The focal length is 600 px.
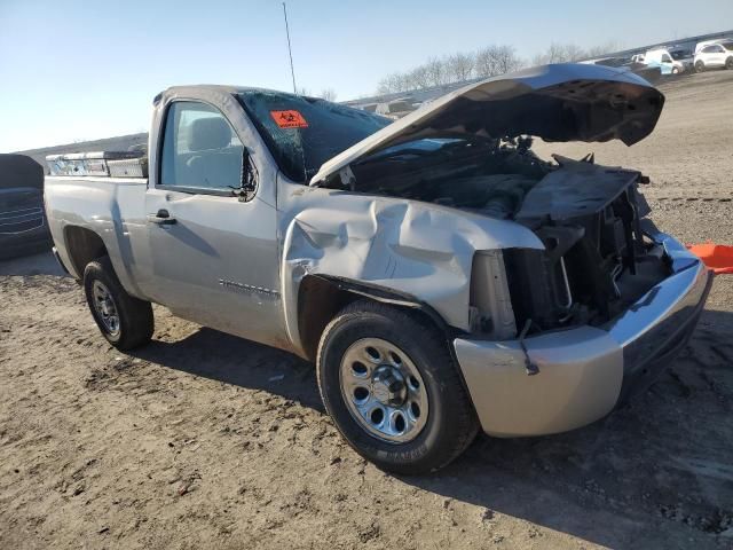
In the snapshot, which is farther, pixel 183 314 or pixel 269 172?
pixel 183 314

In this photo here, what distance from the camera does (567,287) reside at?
2855 millimetres

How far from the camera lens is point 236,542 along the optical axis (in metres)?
2.76

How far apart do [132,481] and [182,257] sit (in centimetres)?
142

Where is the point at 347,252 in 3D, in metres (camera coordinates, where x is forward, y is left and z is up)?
(2.96, 0.09, 0.11)

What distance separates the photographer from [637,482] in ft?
9.03

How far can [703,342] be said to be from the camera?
3.99 m

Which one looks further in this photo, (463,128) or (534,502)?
(463,128)

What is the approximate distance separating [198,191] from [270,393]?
1.44 metres

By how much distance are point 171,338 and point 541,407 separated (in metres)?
3.91

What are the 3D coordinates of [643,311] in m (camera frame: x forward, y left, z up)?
(2.84, -1.31, -0.17)

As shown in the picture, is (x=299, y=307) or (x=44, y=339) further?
(x=44, y=339)

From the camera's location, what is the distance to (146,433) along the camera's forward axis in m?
3.84

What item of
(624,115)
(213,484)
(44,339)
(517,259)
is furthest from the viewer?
(44,339)

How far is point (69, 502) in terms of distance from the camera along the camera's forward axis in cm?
326

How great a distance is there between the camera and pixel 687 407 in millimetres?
3283

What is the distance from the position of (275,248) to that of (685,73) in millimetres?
37651

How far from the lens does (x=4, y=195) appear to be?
1041 centimetres

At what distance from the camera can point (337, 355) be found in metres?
3.10

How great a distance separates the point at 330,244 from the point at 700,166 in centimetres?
880

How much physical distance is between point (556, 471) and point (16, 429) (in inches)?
141

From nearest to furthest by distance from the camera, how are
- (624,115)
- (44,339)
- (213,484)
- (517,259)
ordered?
(517,259) < (213,484) < (624,115) < (44,339)

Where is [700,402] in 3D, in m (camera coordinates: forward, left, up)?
(3.31, -1.84, -0.70)
